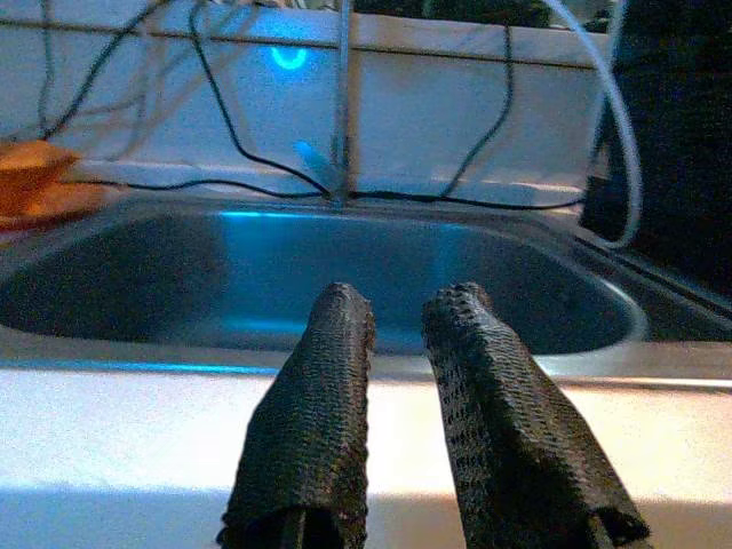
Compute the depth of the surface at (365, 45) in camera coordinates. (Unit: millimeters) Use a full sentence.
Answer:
The distance between the lens and the surface at (365, 45) is 562 millimeters.
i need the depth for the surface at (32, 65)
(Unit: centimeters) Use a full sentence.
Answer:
The surface at (32, 65) has a depth from the camera of 55.4 centimeters.
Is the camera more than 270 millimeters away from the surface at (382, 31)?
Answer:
Yes
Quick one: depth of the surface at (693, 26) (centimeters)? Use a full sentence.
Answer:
The surface at (693, 26) lies at roughly 38.9 centimeters from the camera.
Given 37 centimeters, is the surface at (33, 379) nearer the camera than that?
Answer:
Yes
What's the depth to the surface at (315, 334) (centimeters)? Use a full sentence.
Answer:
The z-distance from the camera to the surface at (315, 334) is 7.7 centimeters.
